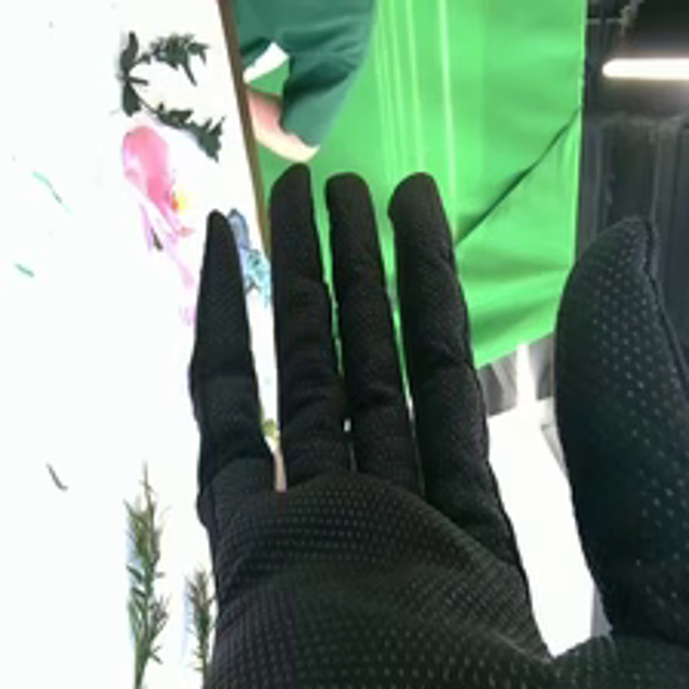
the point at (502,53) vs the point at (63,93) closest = The point at (63,93).
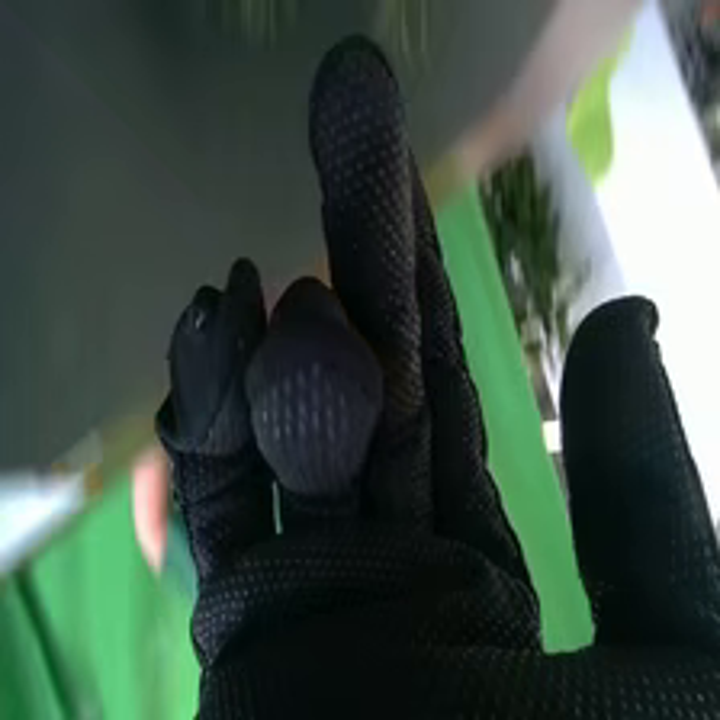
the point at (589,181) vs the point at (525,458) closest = The point at (525,458).
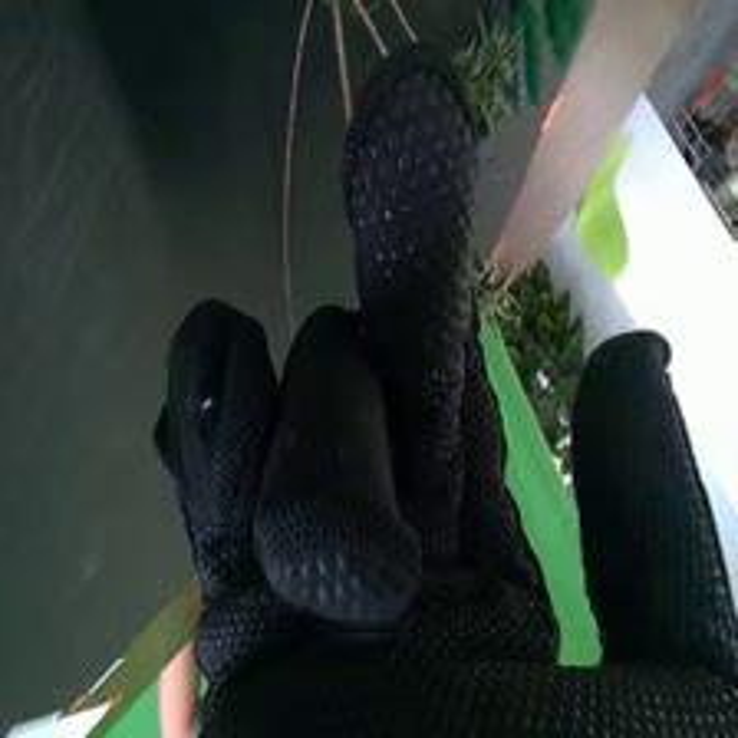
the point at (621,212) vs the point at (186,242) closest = The point at (186,242).
